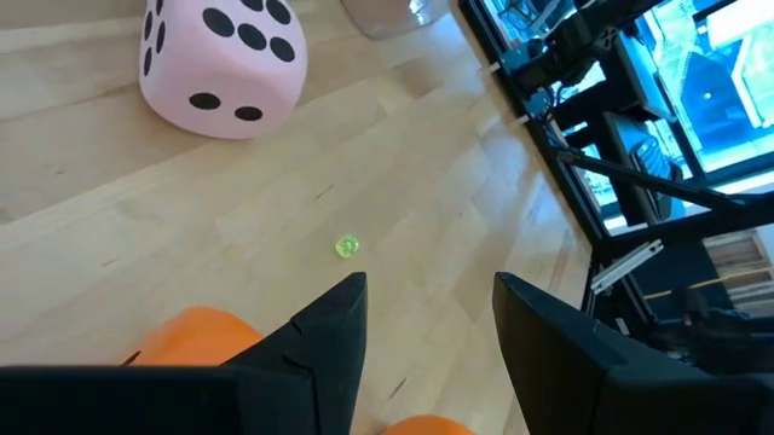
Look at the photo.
How far must you still advance to be level with the pink die? No need to be exact.
about 154 mm
The pink die sideways from the fingers: how far? No need to be exact.
left 109 mm
What is the vertical displacement of the pink die from the gripper axis in the gripper's frame? No need to be exact.
up 75 mm
